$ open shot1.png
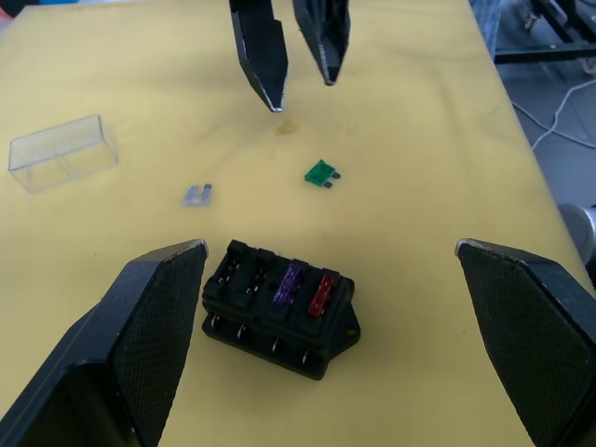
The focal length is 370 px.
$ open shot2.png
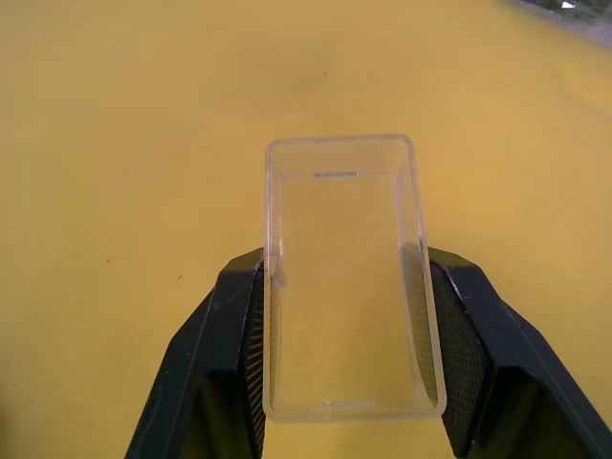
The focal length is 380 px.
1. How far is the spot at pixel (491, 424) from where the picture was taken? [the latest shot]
6.2 centimetres.
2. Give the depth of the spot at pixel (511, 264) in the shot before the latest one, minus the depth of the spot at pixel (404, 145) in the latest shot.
-2.8 centimetres.
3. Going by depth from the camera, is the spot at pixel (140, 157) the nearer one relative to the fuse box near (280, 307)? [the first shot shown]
No.
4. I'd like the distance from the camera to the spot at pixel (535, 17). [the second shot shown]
17.9 centimetres.
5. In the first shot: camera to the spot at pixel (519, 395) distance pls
7.3 centimetres.
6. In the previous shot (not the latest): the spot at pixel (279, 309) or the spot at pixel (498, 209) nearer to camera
The spot at pixel (279, 309).
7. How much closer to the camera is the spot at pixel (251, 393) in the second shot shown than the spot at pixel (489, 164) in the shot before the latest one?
16.9 centimetres.
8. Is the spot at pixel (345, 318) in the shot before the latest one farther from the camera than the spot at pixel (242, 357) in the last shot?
Yes.
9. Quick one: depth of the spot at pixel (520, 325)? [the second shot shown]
6.4 centimetres.
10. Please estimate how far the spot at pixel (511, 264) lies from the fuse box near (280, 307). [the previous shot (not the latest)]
9.6 centimetres.
